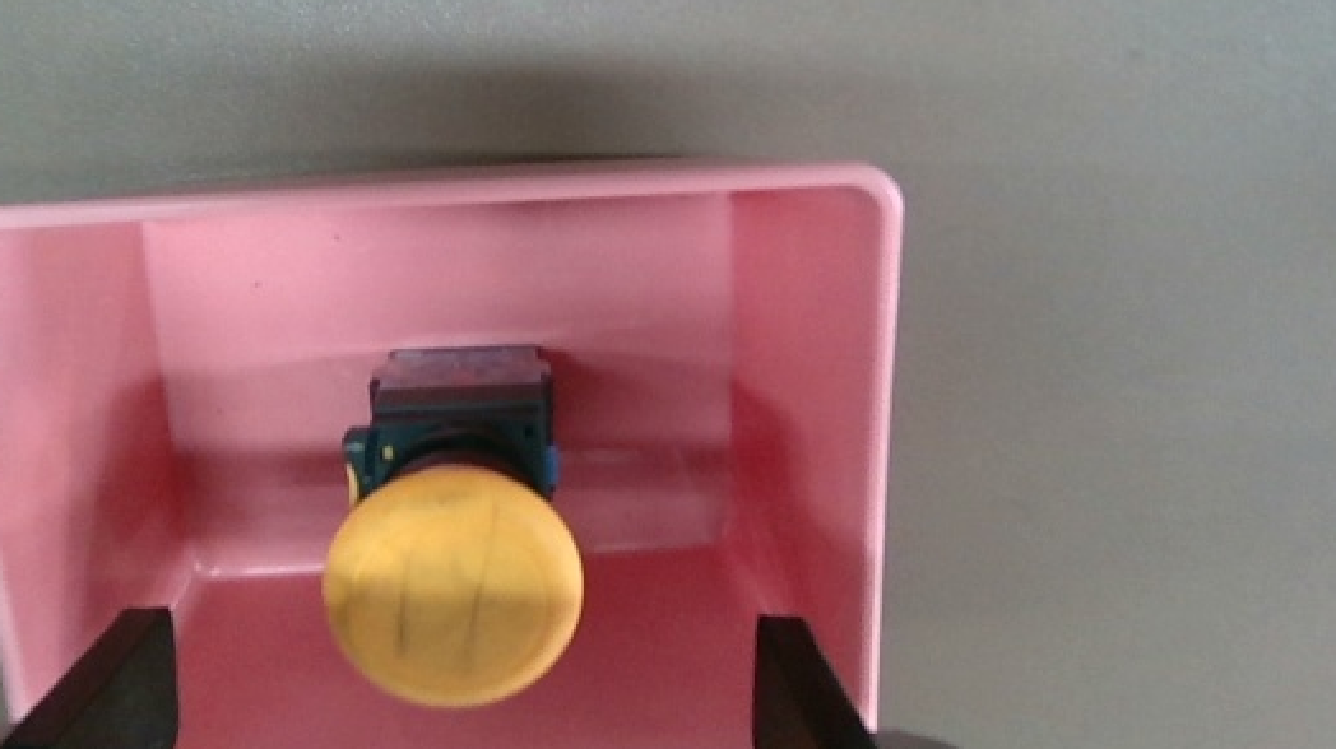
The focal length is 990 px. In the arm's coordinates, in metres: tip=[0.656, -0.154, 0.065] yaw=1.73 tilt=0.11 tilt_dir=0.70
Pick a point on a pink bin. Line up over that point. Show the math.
Pink bin: at (156, 360)
Spot straight below the gripper: (474, 640)
Gap right in the picture ≈ -0.068 m
Gap up in the picture ≈ 0.032 m
Picture right, in the arm's axes = (cos(yaw), sin(yaw)) = (cos(1.73), sin(1.73)) = (-0.159, 0.987)
Picture up, in the arm's axes = (-sin(yaw), cos(yaw)) = (-0.987, -0.159)
Move = gap right × picture right + gap up × picture up = -0.068 × (-0.159, 0.987) + 0.032 × (-0.987, -0.159) = (-0.021, -0.072) m
Target = tip + move = (0.656, -0.154) + (-0.021, -0.072) = (0.635, -0.226) m
Distance to move = √((-0.021)² + (-0.072)²) = 0.075 m
Lined up to begin with (within 0.02 m)? 0.075 ≥ 0.02, so no
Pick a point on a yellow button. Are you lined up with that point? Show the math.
Yellow button: at (450, 571)
Spot straight below the gripper: (474, 640)
Gap right in the picture ≈ -0.003 m
Gap up in the picture ≈ 0.022 m
Picture right, in the arm's axes = (cos(yaw), sin(yaw)) = (cos(1.73), sin(1.73)) = (-0.159, 0.987)
Picture up, in the arm's axes = (-sin(yaw), cos(yaw)) = (-0.987, -0.159)
Move = gap right × picture right + gap up × picture up = -0.003 × (-0.159, 0.987) + 0.022 × (-0.987, -0.159) = (-0.021, -0.006) m
Target = tip + move = (0.656, -0.154) + (-0.021, -0.006) = (0.635, -0.160) m
Distance to move = √((-0.021)² + (-0.006)²) = 0.022 m
Lined up (within 0.02 m)? 0.022 ≥ 0.02, so no
